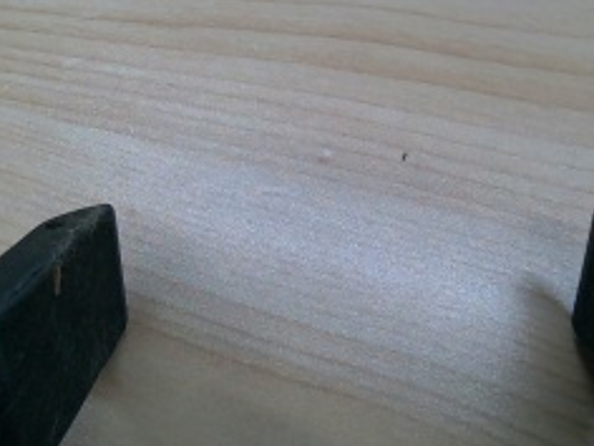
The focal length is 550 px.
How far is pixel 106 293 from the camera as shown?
0.266 feet

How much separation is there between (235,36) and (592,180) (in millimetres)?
86

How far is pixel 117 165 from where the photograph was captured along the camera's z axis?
4.53 inches

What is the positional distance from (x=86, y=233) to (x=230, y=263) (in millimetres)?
37

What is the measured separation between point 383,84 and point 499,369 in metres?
0.065

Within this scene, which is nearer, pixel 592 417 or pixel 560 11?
pixel 592 417

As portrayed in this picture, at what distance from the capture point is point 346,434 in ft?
0.302

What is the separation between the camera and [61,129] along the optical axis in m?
0.119

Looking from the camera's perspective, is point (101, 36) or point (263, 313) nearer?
point (263, 313)

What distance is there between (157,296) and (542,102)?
93 millimetres

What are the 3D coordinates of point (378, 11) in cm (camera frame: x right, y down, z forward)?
(2.0, -5.2, 13.3)

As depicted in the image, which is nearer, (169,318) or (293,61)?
(169,318)

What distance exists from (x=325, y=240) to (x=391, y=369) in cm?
2.7

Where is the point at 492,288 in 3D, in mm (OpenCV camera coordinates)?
(37, 12, 103)

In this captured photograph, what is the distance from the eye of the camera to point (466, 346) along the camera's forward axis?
0.322 ft

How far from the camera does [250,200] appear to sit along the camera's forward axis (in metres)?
0.111

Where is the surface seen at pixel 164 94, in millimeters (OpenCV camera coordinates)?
(-30, -29, 123)

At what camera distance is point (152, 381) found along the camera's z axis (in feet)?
0.314

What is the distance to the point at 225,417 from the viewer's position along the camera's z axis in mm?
93

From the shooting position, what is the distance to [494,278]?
0.103m
